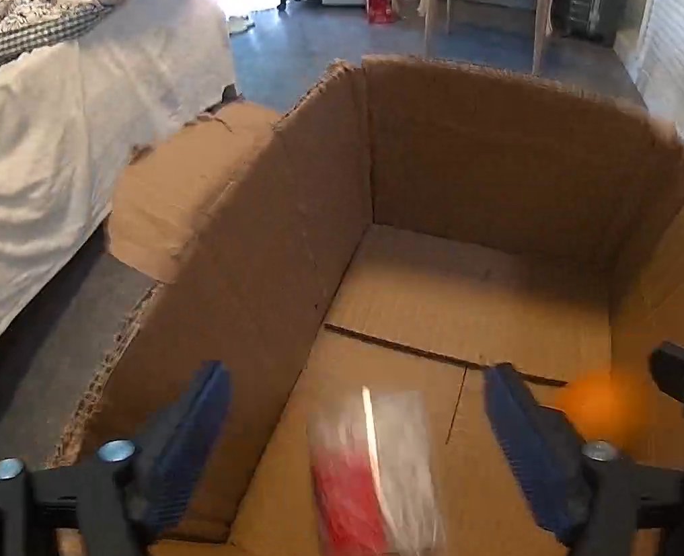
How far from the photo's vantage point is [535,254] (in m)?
0.29

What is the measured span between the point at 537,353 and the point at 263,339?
0.17 m

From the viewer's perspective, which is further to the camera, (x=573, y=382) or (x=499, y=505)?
(x=573, y=382)

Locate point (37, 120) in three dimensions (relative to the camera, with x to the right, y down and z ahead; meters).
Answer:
(-0.690, -0.343, 0.695)

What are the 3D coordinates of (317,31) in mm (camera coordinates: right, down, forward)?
(-138, -1262, 1863)

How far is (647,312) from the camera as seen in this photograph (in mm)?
198

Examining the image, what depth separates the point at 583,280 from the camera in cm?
27.1

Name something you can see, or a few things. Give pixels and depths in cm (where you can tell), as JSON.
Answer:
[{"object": "jar", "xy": [376, 485]}, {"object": "bed", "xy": [3, 176]}, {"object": "box", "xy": [507, 149], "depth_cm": 23.7}, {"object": "orange", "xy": [601, 401], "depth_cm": 21.4}]

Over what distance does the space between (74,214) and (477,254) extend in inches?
37.33

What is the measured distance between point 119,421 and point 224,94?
5.001 feet

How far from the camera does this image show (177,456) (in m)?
0.07

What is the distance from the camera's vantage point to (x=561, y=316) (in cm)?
25.8

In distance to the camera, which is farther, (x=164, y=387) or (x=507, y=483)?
(x=507, y=483)

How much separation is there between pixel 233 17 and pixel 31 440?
2.42 metres

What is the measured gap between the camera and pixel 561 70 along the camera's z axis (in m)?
1.46

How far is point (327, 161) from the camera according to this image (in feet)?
0.80

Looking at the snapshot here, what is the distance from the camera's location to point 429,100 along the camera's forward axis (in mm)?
232
